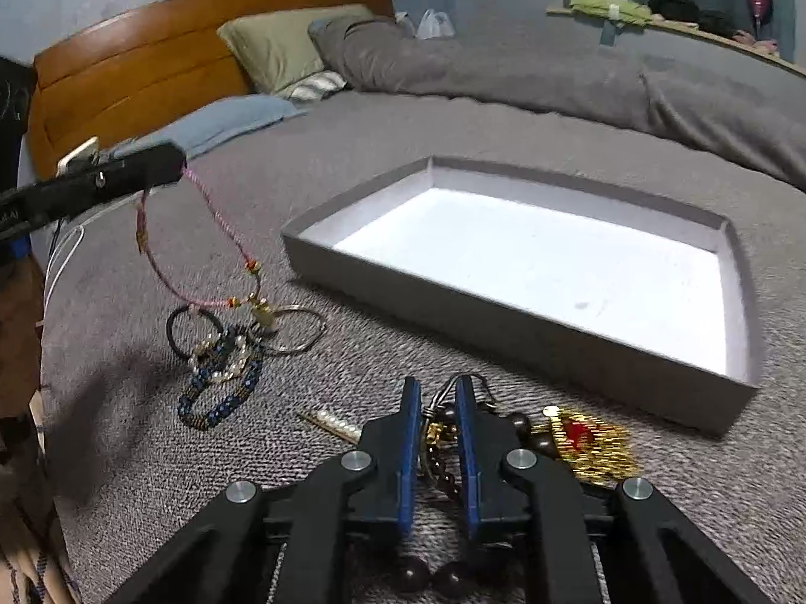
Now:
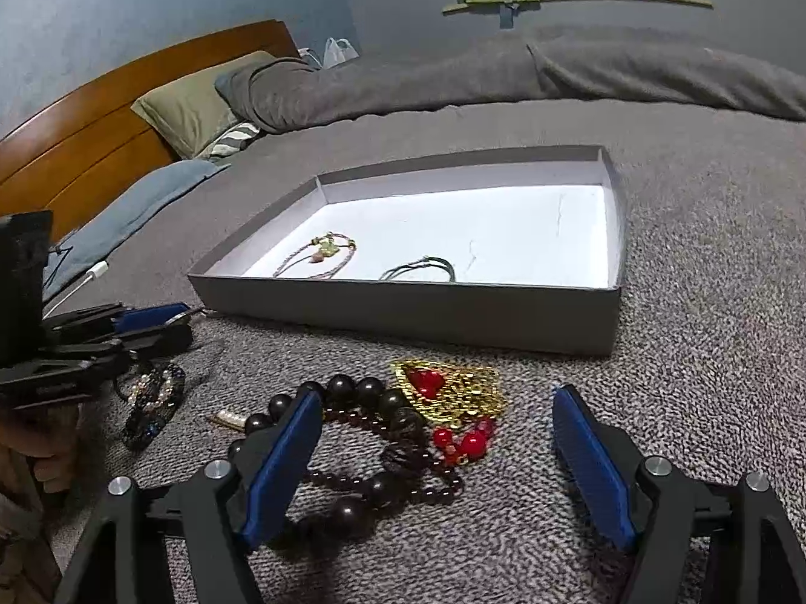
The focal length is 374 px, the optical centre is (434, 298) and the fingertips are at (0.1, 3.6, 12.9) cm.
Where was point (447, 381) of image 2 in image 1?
[596, 439]
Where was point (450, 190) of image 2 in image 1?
[568, 213]
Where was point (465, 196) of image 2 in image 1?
[583, 225]
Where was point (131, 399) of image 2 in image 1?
[192, 361]
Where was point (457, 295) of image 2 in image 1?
[599, 348]
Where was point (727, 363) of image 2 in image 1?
[801, 465]
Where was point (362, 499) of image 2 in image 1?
[508, 548]
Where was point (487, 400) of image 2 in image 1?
[629, 464]
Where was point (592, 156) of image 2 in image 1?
[715, 224]
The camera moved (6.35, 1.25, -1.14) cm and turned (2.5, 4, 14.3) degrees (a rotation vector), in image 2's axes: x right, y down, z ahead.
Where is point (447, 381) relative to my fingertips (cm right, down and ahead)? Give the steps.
In image 1: (596, 439)
Lens distortion: too large to triangulate
Depth: about 15.3 cm
Right of the camera = (x - centre x) * depth / focal length = (447 - 434) * 15.3 / 374 = 0.5 cm
Down from the camera = (y - centre y) * depth / focal length = (381 - 298) * 15.3 / 374 = 3.4 cm
From the fingertips = (right, down, depth) - fingertips = (0.5, 3.4, 15.3) - (0.1, 3.6, 12.9) = (0.4, -0.2, 2.4) cm
If I closed now, would that point be between the fingertips? no
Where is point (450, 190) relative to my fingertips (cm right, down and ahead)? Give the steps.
In image 1: (568, 213)
Lens distortion: too large to triangulate
Depth: about 32.7 cm
Right of the camera: about 1.5 cm
Down from the camera: about -9.7 cm
From the fingertips = (right, down, depth) - fingertips = (1.5, -9.7, 32.7) - (0.1, 3.6, 12.9) = (1.4, -13.3, 19.8) cm
If I closed now, would that point be between the fingertips? no
